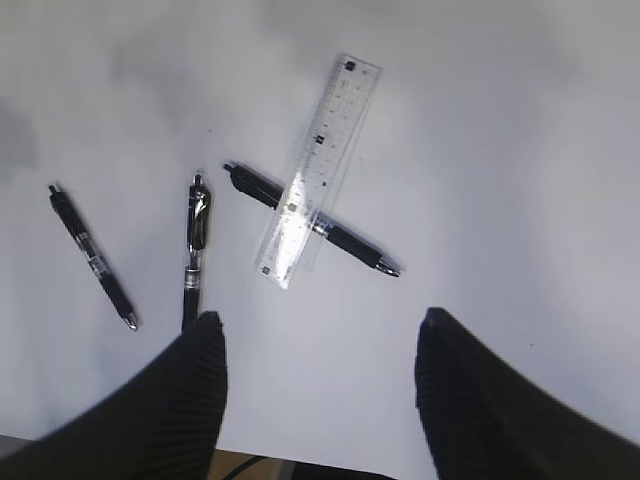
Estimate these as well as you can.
i need the depth for the pen at (61, 202)
(A) 0.895 m
(B) 0.429 m
-> (B) 0.429 m
how much further does the gripper need to advance to be level with the ruler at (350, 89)
(A) 0.220 m
(B) 0.139 m
-> (A) 0.220 m
does the gripper's pointing line pass within 0.019 m of the ruler
(A) No
(B) Yes
-> (A) No
Horizontally speaking, is the pen at (61, 202) right of the tool tip?
(A) Yes
(B) No
-> (B) No
